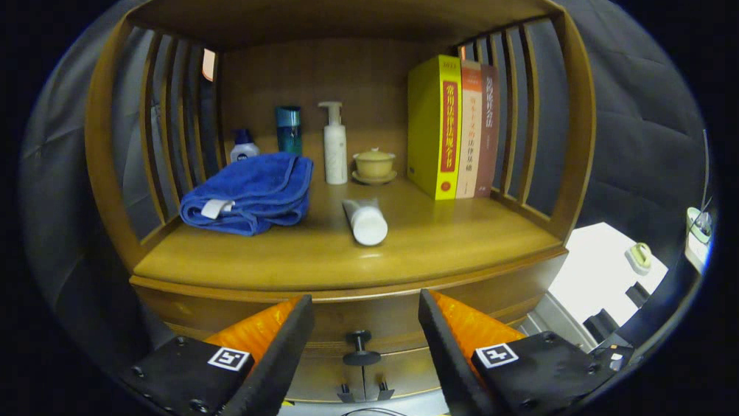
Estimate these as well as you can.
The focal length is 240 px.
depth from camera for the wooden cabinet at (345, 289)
roughly 20.6 centimeters
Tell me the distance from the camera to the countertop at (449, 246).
roughly 26.0 centimeters
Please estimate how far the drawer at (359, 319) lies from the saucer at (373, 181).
roughly 32.7 centimeters
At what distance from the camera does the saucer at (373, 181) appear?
roughly 47.6 centimeters
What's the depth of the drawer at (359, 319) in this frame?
roughly 20.5 centimeters
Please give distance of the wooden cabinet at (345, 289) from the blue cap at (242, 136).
roughly 43.0 centimeters
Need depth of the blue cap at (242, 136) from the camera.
roughly 44.4 centimeters
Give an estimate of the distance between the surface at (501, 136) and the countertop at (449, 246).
roughly 27.8 centimeters
